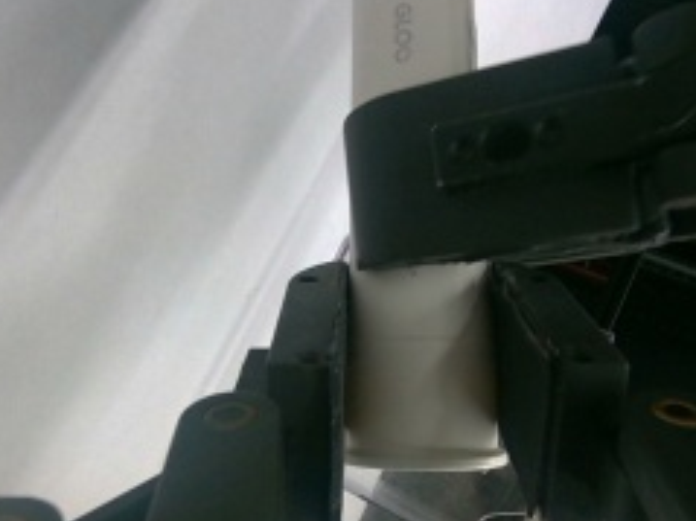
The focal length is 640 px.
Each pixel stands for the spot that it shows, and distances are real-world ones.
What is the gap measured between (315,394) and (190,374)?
0.13 m

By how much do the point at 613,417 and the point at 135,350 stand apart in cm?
12.6

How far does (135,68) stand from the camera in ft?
0.42

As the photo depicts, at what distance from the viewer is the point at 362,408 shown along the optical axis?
86mm

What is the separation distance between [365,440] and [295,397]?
0.87 inches

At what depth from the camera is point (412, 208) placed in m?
0.07

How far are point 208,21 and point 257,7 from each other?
0.057 feet

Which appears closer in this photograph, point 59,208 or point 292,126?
point 59,208

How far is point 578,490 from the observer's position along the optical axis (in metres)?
0.07

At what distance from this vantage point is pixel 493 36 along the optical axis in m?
0.30

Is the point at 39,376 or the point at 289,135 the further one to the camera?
the point at 289,135

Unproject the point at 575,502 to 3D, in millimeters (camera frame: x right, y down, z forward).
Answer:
(24, 26, 65)

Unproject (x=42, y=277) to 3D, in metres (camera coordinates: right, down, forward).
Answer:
(-0.060, 0.004, 0.126)

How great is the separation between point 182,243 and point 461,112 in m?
0.10

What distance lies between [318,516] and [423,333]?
0.086 ft

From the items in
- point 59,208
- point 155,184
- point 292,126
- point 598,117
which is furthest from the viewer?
point 292,126

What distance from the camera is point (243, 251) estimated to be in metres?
0.18

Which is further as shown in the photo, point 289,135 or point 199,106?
point 289,135

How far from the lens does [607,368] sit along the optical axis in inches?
2.49

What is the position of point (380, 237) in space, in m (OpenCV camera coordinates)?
(0.004, -0.003, 0.076)

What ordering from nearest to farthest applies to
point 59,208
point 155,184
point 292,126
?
point 59,208, point 155,184, point 292,126

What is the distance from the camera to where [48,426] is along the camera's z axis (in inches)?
5.64

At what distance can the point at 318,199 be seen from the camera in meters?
0.21
